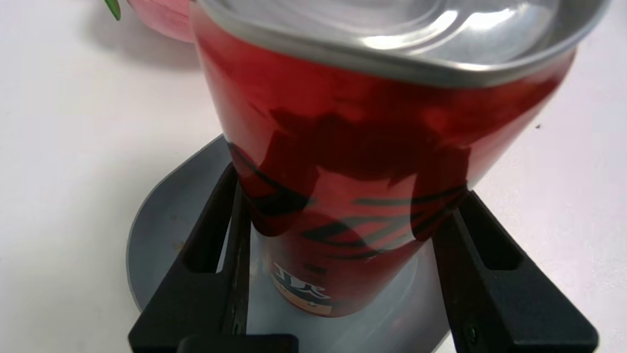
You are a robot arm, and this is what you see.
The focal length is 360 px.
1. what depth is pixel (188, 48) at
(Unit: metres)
0.222 meters
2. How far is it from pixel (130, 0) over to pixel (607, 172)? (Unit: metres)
0.276 meters
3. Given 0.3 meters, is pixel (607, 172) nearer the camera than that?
yep
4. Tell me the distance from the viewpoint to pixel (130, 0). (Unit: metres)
0.180 meters
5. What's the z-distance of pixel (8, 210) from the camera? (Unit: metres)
0.180 meters
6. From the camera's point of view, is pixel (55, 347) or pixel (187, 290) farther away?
pixel (55, 347)
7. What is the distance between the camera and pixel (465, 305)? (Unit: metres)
0.092 meters
